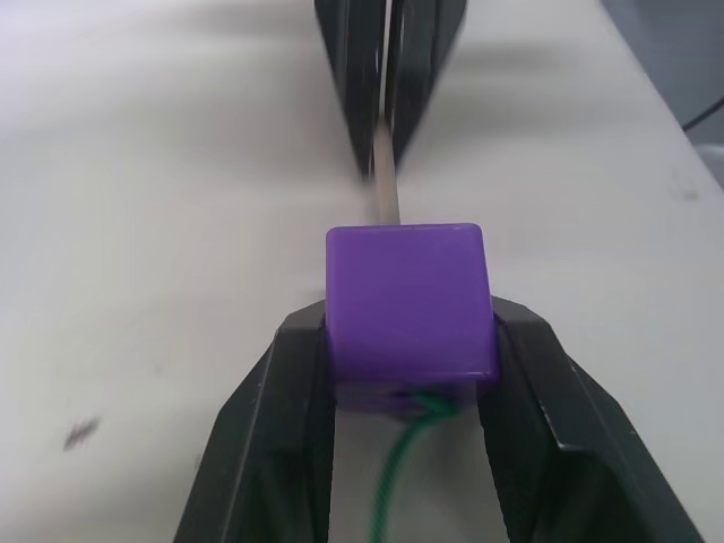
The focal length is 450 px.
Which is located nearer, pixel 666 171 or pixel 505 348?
pixel 505 348

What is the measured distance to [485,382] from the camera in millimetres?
71

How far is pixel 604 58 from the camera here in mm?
143

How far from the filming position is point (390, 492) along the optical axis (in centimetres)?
8.2

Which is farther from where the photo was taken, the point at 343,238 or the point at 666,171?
the point at 666,171

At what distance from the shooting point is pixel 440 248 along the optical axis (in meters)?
0.080

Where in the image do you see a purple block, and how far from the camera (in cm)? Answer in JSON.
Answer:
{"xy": [408, 301], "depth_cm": 7.6}

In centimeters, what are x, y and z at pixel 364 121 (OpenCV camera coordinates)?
(0.1, -3.3, 9.9)

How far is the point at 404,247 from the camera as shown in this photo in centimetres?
8.0

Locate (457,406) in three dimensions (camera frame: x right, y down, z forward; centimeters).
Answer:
(1.8, 2.6, 8.4)

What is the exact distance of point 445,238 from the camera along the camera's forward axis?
80 millimetres

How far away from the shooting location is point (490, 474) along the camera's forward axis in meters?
0.083

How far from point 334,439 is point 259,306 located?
35 millimetres

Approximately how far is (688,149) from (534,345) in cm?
9.9

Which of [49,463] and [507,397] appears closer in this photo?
[507,397]

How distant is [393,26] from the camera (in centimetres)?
9.9

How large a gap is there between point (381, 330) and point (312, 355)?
1.2cm

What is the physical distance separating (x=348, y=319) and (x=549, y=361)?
0.032m
